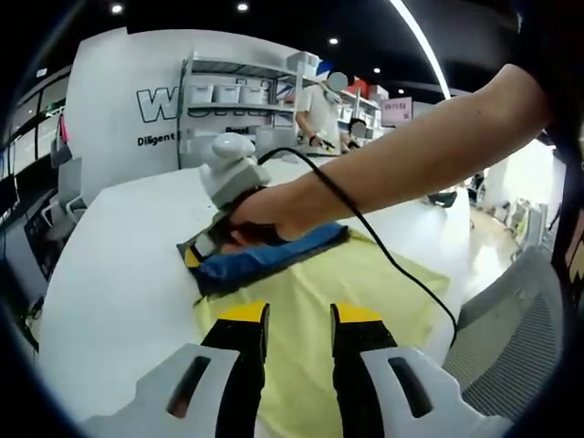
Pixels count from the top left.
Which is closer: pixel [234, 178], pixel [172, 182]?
Pixel [234, 178] is nearer the lens.

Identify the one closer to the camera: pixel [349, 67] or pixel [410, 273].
Pixel [410, 273] is closer.

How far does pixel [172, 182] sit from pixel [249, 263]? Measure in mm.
~647 millimetres

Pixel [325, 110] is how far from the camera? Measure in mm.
1441 millimetres or so.

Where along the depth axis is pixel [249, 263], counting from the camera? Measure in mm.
Depth: 295 millimetres.

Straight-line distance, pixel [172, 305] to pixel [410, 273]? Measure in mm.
It's about 385 millimetres.

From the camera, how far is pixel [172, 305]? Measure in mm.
Pixel [172, 305] sits about 202 millimetres away.

